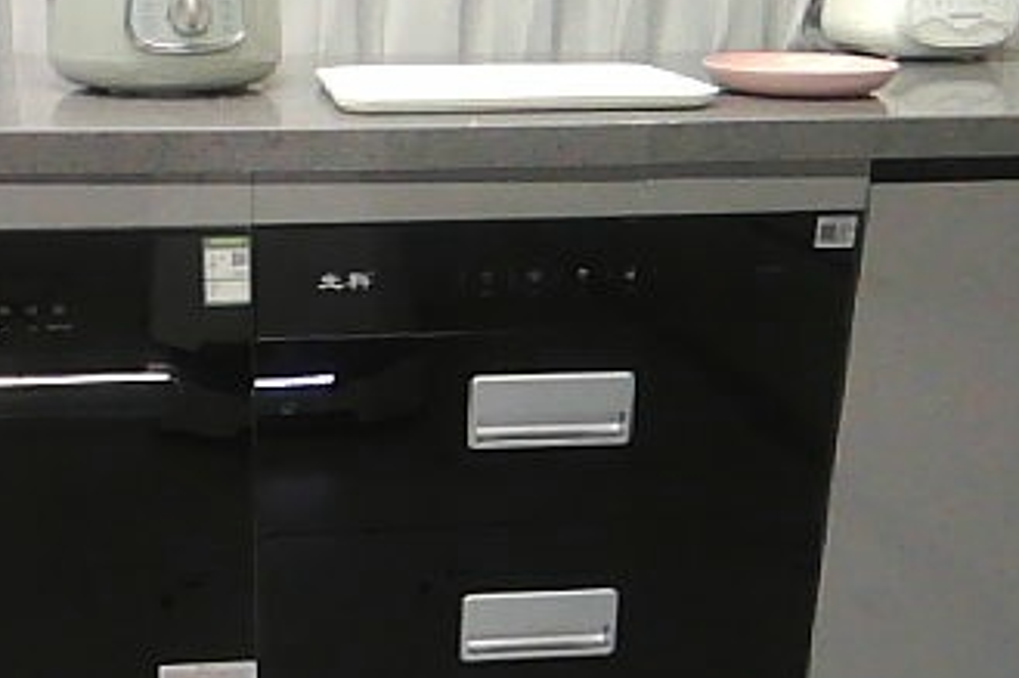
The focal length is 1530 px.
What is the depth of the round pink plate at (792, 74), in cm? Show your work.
True size ≈ 18.0 cm
Endpoints: (710, 74), (893, 74)
Size in the image = 893 - 710 = 183 px
Depth = focal length × true size / size in the image = 1530 × 18.0 / 183 = 150.5 cm
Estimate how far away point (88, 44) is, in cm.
151.9
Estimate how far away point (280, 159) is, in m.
1.37
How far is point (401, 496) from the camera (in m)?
1.51
